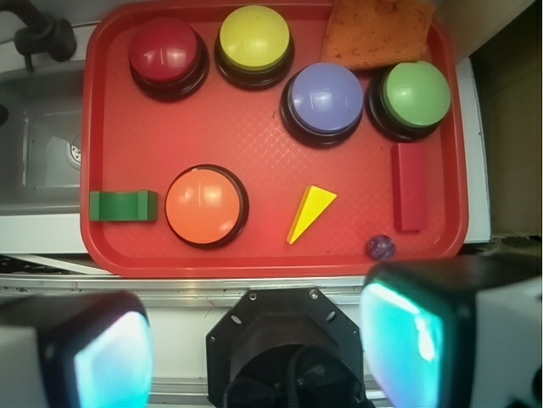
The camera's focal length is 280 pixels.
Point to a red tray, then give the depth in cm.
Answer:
x=254, y=144, 30.1 cm
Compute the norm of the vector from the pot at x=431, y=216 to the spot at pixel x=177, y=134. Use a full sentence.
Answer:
I can't see the pot here.
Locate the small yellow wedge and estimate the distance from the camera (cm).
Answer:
x=310, y=212, 27.1 cm
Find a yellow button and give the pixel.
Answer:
x=254, y=38
